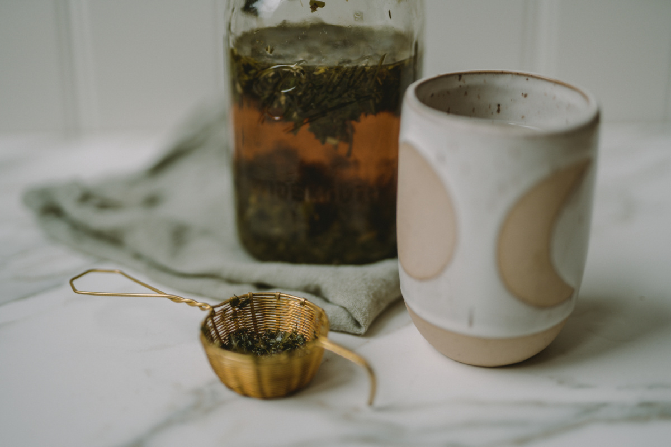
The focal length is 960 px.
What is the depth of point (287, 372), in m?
0.418
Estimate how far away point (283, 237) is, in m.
0.539
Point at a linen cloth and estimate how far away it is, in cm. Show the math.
Pixel: (198, 232)
Endpoints: (37, 187), (395, 299)
Size in the image = sqrt((395 - 37)^2 + (299 - 187)^2) = 375 px
Actual size: about 23.0 cm
Depth = focal length * actual size / size in the image = 960 * 23.0 / 375 = 58.9 cm
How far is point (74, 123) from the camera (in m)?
0.767
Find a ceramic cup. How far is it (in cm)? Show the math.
Pixel: (494, 210)
Endpoints: (483, 365), (502, 73)
Size in the image = sqrt((502 - 483)^2 + (365 - 73)^2) = 293 px
Actual size: about 12.5 cm
Depth = focal length * actual size / size in the image = 960 * 12.5 / 293 = 41.0 cm
